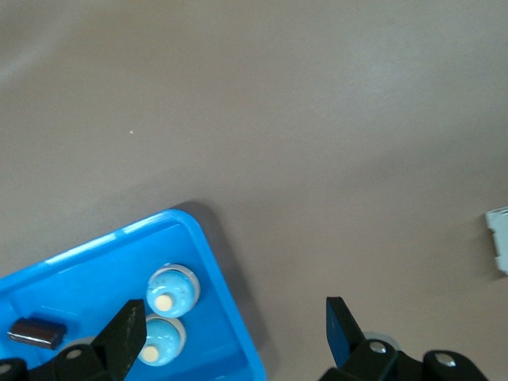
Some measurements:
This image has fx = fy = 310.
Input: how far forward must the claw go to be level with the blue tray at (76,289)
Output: approx. 24.0 centimetres
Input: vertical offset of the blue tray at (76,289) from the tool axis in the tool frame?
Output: down 10.1 centimetres
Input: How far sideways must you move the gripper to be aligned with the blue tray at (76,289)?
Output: left 23.0 centimetres
